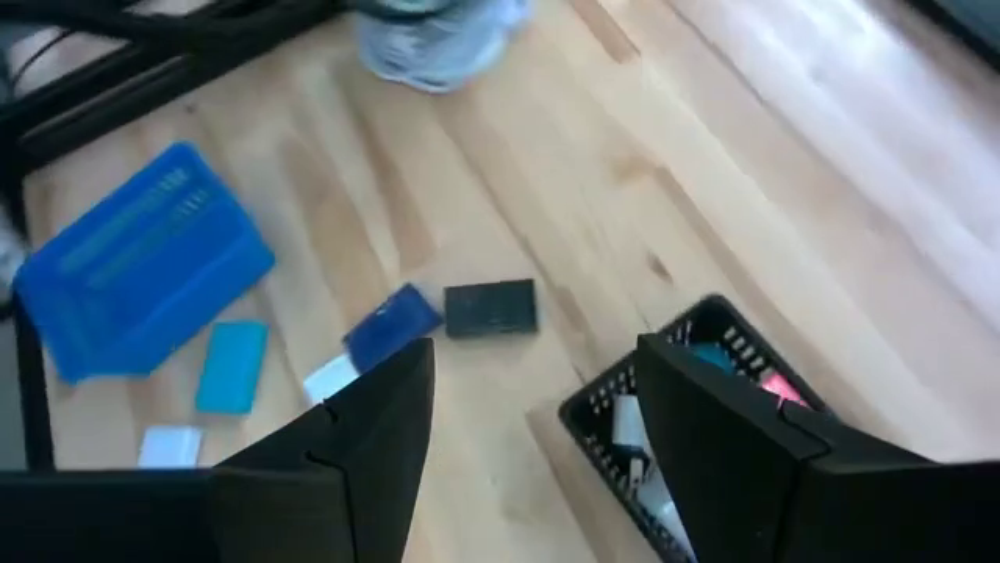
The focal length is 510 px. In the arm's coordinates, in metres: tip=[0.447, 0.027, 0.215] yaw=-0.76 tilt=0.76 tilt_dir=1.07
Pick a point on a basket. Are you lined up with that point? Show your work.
Basket: at (153, 260)
Where the gripper would land if lowered straight down: (596, 436)
Error right in the picture ≈ -0.347 m
Error up in the picture ≈ 0.141 m
Picture right, in the arm's axes = (cos(yaw), sin(yaw)) = (cos(-0.76), sin(-0.76)) = (0.725, -0.689)
Picture up, in the arm's axes = (-sin(yaw), cos(yaw)) = (0.689, 0.725)
Move = error right × picture right + error up × picture up = -0.347 × (0.725, -0.689) + 0.141 × (0.689, 0.725) = (-0.154, 0.341) m
Target = tip + move = (0.447, 0.027) + (-0.154, 0.341) = (0.293, 0.368) m
Length of the move = √((-0.154)² + 0.341²) = 0.374 m
Lined up (within 0.02 m)? 0.374 ≥ 0.02, so no
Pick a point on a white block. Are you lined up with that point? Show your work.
White block: at (172, 443)
Where the gripper would land if lowered straight down: (596, 436)
Error right in the picture ≈ -0.282 m
Error up in the picture ≈ -0.002 m
Picture right, in the arm's axes = (cos(yaw), sin(yaw)) = (cos(-0.76), sin(-0.76)) = (0.725, -0.689)
Picture up, in the arm's axes = (-sin(yaw), cos(yaw)) = (0.689, 0.725)
Move = error right × picture right + error up × picture up = -0.282 × (0.725, -0.689) + (-0.002) × (0.689, 0.725) = (-0.206, 0.193) m
Target = tip + move = (0.447, 0.027) + (-0.206, 0.193) = (0.241, 0.220) m
Length of the move = √((-0.206)² + 0.193²) = 0.282 m
Lined up (within 0.02 m)? 0.282 ≥ 0.02, so no
